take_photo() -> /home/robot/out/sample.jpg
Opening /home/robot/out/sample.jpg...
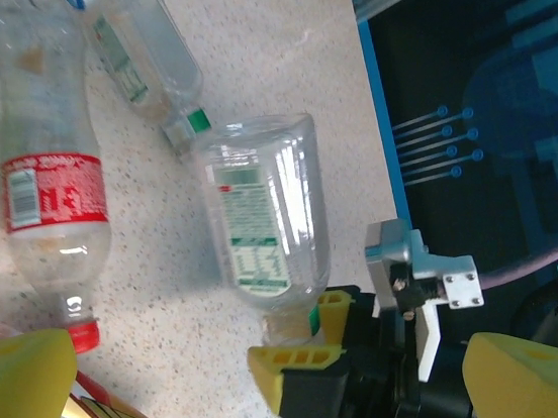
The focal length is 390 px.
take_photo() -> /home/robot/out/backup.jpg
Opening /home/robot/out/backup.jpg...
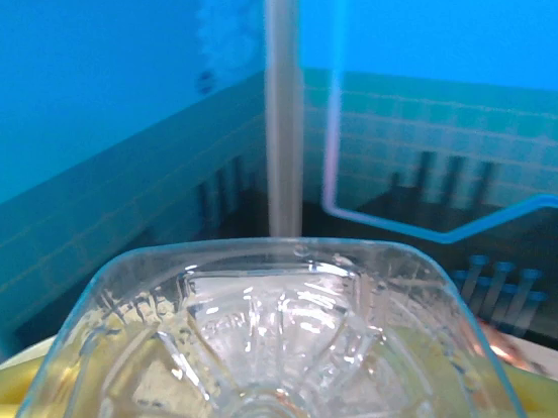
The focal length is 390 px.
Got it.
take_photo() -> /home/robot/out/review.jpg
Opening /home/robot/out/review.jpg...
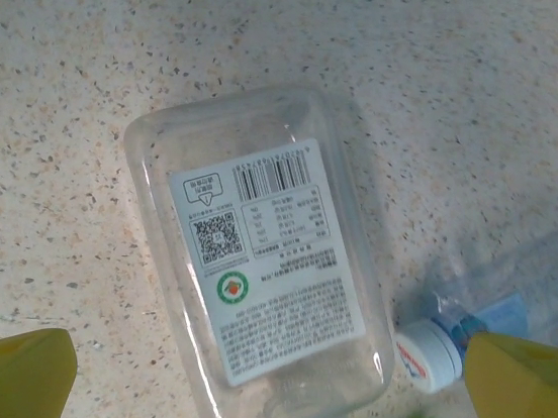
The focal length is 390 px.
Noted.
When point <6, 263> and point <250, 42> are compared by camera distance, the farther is point <250, 42>.
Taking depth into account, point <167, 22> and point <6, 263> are 5.4 inches apart.
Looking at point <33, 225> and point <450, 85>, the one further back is point <450, 85>.
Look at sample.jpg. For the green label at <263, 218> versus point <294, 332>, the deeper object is point <294, 332>.
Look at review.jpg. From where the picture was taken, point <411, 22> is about 8.9 inches away.
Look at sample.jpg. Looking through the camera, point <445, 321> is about 28.0 inches away.
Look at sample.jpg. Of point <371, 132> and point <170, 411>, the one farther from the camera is point <371, 132>.
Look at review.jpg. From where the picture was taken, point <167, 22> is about 7.4 inches away.
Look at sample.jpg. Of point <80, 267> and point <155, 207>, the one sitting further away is point <155, 207>.
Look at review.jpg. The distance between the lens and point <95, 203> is 7.2 inches.
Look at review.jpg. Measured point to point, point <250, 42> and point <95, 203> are 4.4 inches apart.
